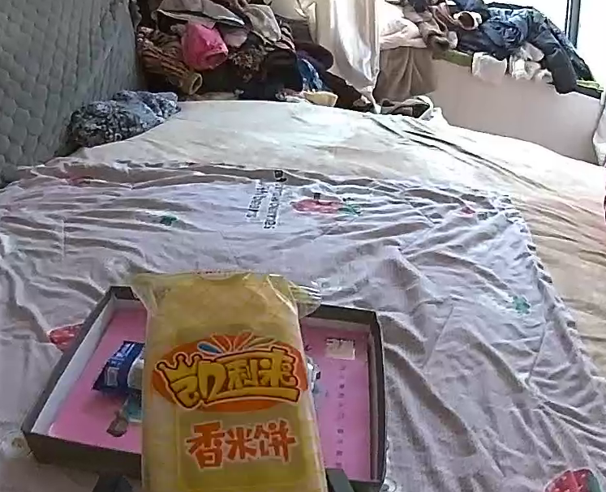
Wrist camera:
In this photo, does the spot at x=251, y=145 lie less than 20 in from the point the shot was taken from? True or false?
false
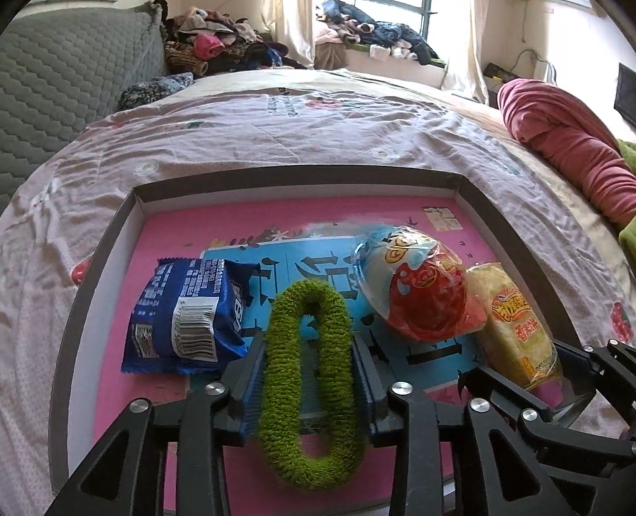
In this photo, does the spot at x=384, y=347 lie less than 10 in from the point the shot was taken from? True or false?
true
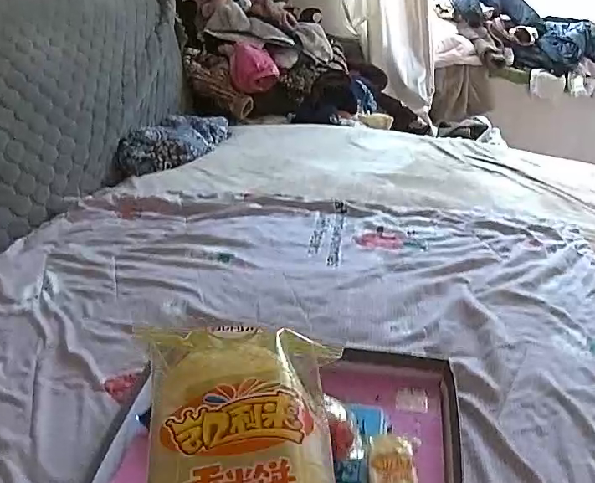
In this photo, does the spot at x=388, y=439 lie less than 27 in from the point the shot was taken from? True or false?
true
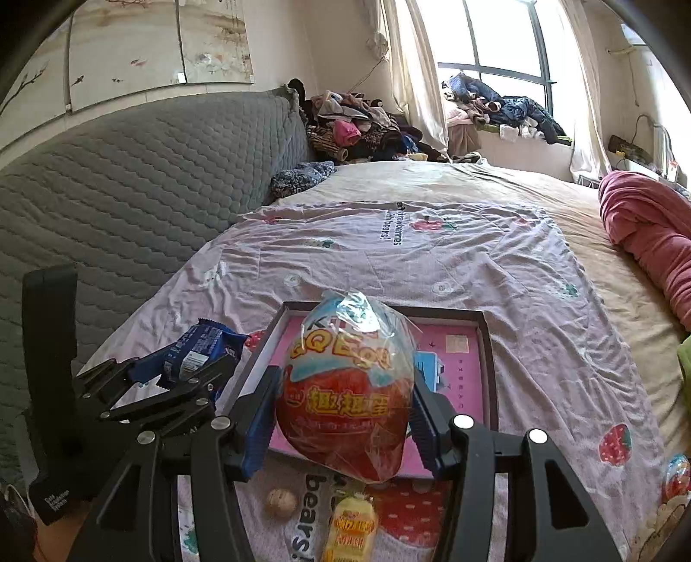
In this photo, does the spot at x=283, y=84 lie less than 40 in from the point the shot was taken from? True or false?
false
